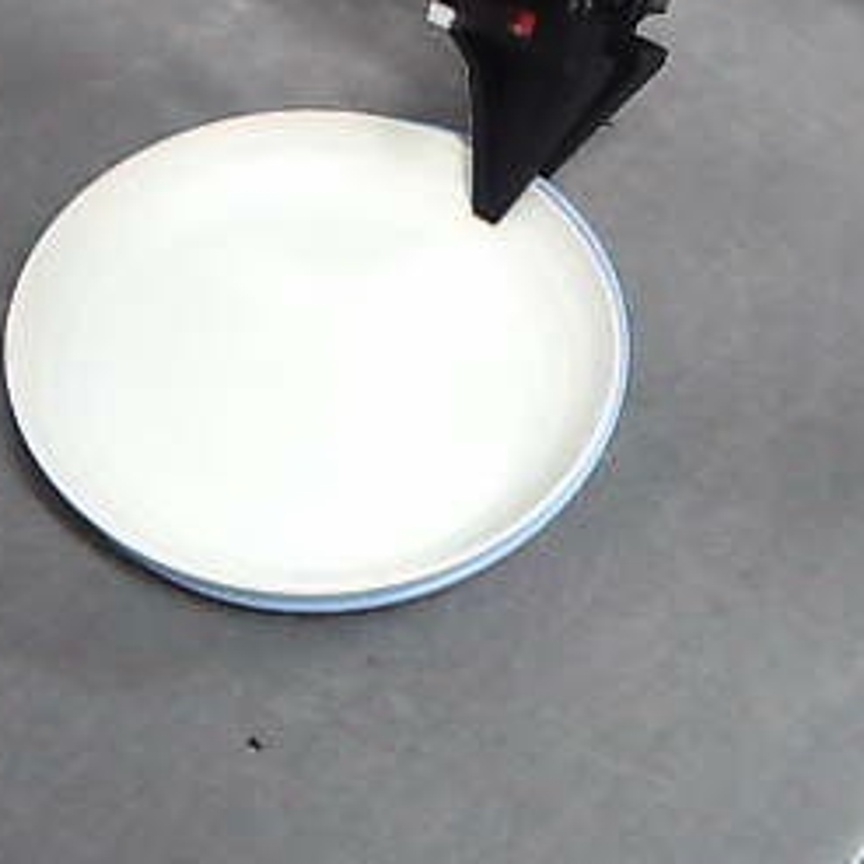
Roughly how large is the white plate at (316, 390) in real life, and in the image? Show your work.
Physical span: about 21.3 cm
Edge pixels: (5, 362), (627, 362)
Span in pixels = 627 - 5 = 622 px
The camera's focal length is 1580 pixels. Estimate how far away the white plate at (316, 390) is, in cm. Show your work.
Depth = focal length * physical span / span in pixels = 1580 * 21.3 / 622 = 54.1 cm
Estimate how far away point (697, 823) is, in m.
0.475
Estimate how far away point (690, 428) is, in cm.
56.7
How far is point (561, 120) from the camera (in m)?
0.571
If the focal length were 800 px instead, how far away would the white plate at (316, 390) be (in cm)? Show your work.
Depth = focal length * physical span / span in pixels = 800 * 21.3 / 622 = 27.4 cm
